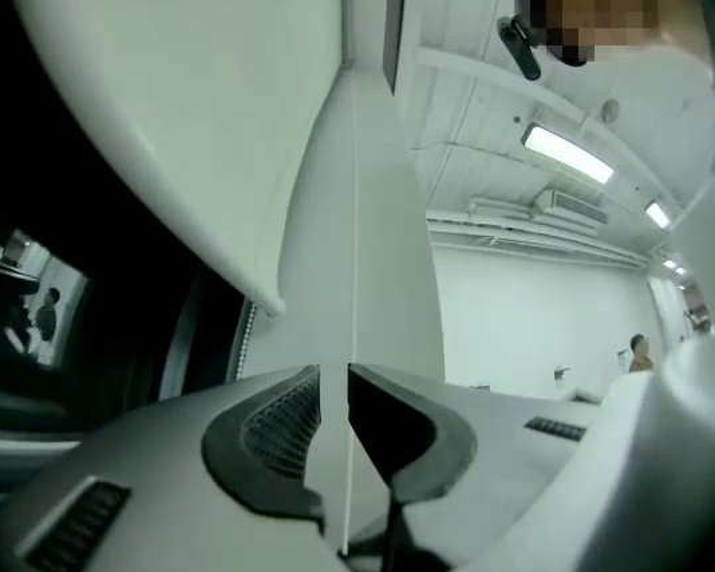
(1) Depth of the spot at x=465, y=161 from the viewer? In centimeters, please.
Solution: 152.1 centimeters.
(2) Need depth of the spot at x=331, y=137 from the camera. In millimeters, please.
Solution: Maybe 392 millimeters.
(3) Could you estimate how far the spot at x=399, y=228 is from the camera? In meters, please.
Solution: Estimated at 0.291 meters.
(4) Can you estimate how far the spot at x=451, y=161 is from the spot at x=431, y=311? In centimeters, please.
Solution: That's roughly 188.4 centimeters.
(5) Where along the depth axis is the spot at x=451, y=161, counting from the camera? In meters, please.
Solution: About 1.542 meters from the camera.
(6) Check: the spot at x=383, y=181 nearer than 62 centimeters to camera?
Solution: yes
